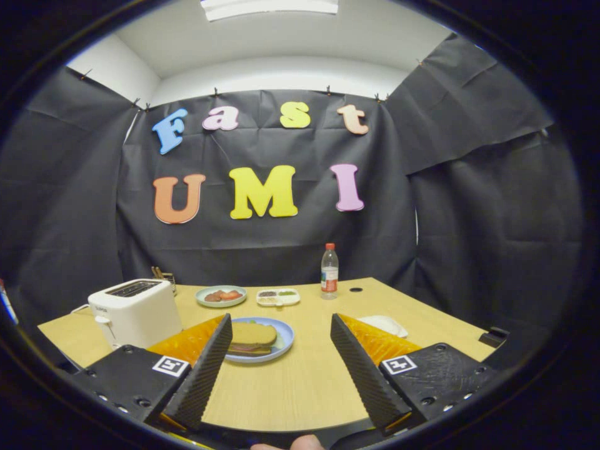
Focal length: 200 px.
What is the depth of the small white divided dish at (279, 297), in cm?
72.0
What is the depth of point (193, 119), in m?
1.01
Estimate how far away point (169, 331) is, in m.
0.34
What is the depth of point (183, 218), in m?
0.99
